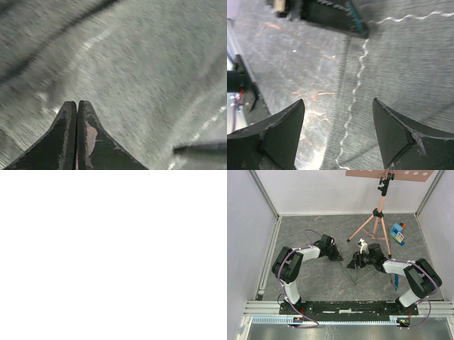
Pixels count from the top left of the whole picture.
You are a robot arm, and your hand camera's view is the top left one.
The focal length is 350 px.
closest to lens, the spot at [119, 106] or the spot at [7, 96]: The spot at [7, 96]
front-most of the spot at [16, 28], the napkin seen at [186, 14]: The spot at [16, 28]
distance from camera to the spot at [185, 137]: 12 in
